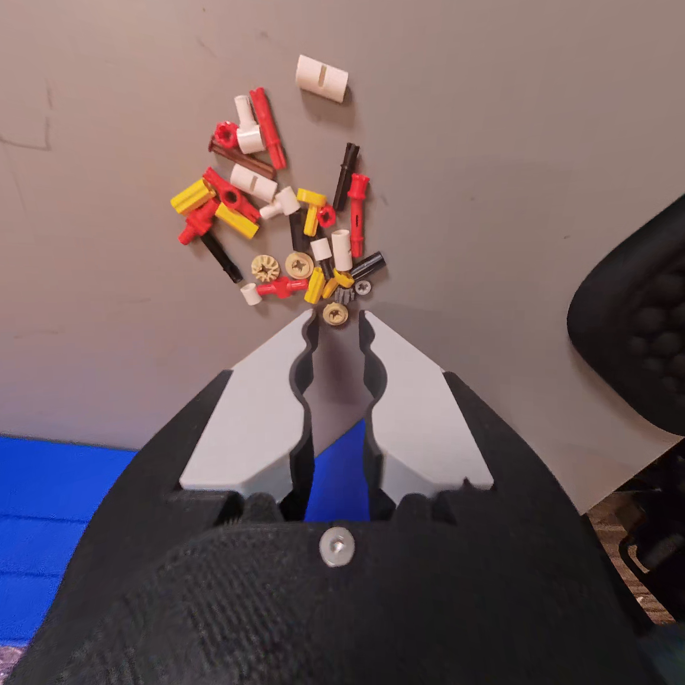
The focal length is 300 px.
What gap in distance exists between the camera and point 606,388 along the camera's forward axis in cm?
19.7

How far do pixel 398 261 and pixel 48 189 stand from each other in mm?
147

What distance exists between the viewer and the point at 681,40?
0.099m

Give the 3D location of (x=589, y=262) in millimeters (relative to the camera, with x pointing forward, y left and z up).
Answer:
(144, -118, 39)

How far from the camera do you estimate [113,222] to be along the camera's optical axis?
125 millimetres

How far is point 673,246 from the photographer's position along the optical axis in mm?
124

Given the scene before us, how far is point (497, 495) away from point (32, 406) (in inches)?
10.30

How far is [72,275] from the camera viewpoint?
0.454ft

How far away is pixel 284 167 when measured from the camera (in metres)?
0.112

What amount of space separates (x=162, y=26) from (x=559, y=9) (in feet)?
0.405

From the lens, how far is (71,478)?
19.0 centimetres

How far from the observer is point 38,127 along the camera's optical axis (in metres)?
0.105

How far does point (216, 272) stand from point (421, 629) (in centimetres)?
14.2

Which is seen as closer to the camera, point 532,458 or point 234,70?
point 532,458

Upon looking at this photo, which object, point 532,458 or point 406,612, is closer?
point 406,612

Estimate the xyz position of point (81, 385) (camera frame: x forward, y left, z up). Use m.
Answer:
(0.180, 0.158, -0.026)

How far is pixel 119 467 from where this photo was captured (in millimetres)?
203

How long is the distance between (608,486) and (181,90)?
0.408m

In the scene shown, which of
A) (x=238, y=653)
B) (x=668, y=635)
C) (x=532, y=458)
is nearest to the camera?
(x=238, y=653)

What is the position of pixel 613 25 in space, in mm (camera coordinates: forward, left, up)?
(96, -86, 101)

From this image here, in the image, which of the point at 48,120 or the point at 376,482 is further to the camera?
the point at 48,120

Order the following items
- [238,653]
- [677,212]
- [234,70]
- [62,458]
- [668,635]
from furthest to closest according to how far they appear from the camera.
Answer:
[668,635] > [62,458] > [677,212] > [234,70] > [238,653]

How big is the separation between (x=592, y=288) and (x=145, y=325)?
0.224 meters
